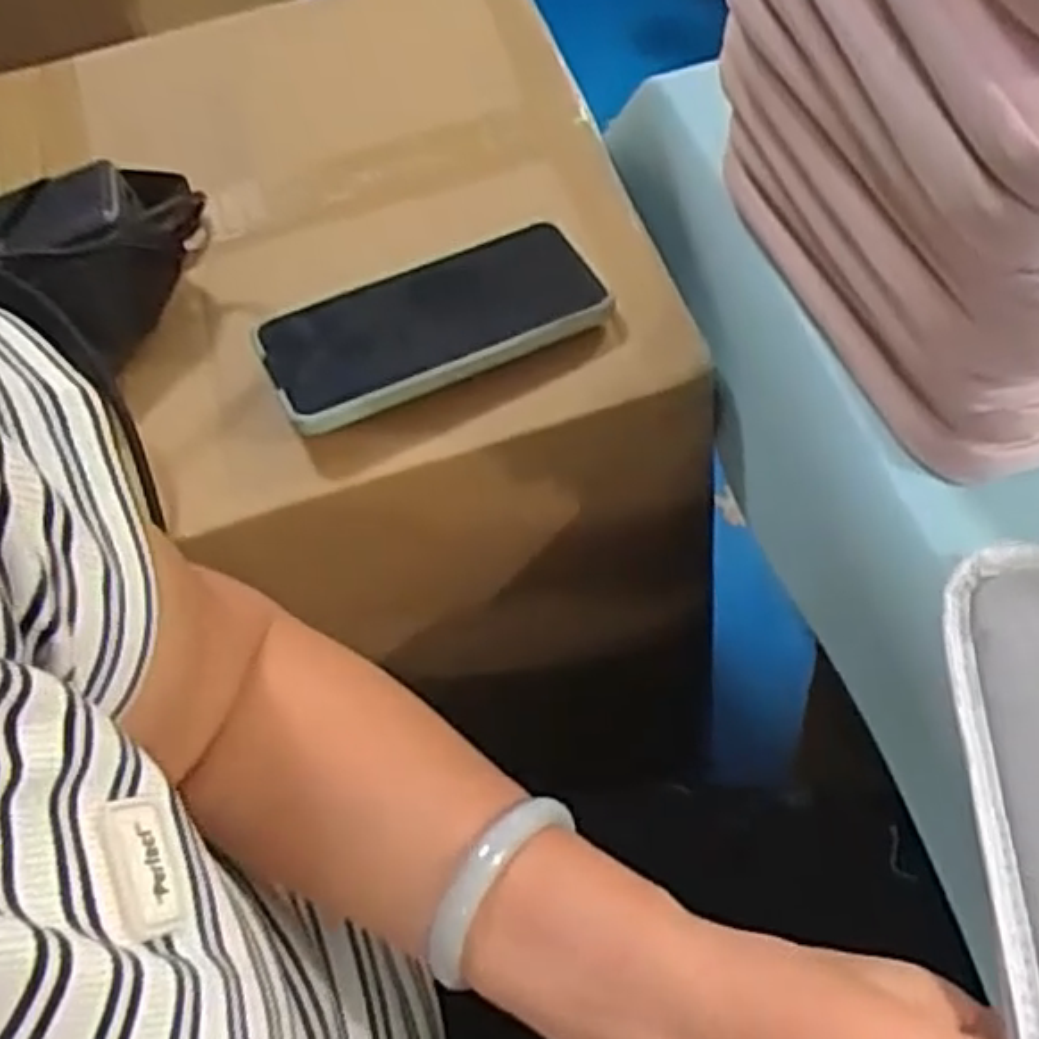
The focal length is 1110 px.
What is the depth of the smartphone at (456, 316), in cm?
53.8
